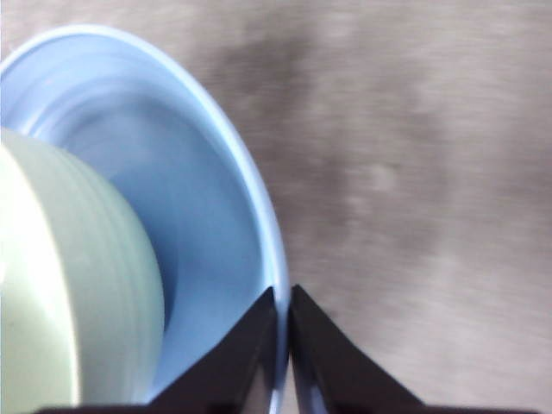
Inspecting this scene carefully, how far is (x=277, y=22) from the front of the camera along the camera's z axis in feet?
0.78

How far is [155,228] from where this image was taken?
0.19 meters

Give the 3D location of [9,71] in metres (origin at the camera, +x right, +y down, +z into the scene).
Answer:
(-0.124, -0.061, 0.177)

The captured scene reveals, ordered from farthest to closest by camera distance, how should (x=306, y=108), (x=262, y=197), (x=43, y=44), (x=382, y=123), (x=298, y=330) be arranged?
1. (x=306, y=108)
2. (x=382, y=123)
3. (x=43, y=44)
4. (x=262, y=197)
5. (x=298, y=330)

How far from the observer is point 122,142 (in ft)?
0.63

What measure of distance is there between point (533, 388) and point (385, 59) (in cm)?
16.3

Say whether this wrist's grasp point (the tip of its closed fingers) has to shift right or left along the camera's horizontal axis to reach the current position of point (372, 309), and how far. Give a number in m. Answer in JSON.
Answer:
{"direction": "right", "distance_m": 0.042}

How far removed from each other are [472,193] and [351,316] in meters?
0.08

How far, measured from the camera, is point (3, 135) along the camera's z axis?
0.424 feet

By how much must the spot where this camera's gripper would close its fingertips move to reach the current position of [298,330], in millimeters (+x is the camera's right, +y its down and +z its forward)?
(3, 1, -28)

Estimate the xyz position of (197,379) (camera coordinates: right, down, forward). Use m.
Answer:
(-0.016, 0.033, 0.073)

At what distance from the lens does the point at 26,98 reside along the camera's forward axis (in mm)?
189

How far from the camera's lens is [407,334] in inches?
7.05

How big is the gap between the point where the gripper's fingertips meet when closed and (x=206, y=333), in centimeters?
5.9

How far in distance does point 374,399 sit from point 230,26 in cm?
24.6

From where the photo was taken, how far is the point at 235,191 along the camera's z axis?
155mm

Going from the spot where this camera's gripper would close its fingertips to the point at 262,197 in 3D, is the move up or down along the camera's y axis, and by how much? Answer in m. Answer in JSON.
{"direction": "up", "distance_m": 0.032}

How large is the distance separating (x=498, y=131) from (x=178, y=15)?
8.91 inches

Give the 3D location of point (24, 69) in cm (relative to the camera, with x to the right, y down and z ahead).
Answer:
(-11.8, -6.2, 17.7)

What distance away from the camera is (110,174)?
201mm

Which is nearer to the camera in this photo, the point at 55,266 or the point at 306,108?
the point at 55,266

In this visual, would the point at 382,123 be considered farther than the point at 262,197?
Yes

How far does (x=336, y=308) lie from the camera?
0.20 meters

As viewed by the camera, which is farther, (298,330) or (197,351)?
(197,351)

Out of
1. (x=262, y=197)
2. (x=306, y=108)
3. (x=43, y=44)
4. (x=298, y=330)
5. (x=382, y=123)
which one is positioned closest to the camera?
(x=298, y=330)

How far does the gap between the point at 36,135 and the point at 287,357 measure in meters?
0.18

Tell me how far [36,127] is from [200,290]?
0.12 metres
